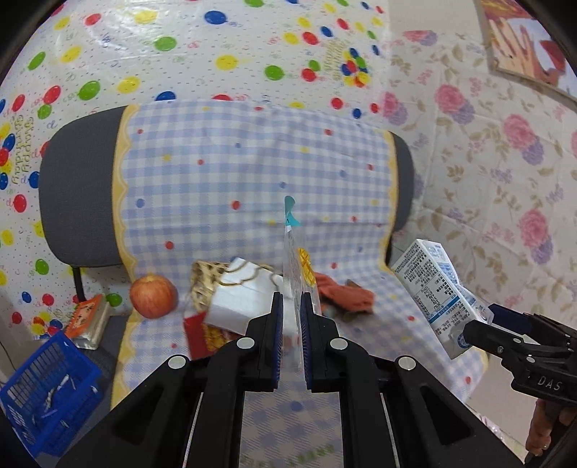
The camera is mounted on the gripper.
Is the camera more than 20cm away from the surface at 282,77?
yes

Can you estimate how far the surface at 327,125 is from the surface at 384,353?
42.6cm

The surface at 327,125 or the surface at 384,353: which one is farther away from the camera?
the surface at 327,125

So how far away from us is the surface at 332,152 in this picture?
40.5cm

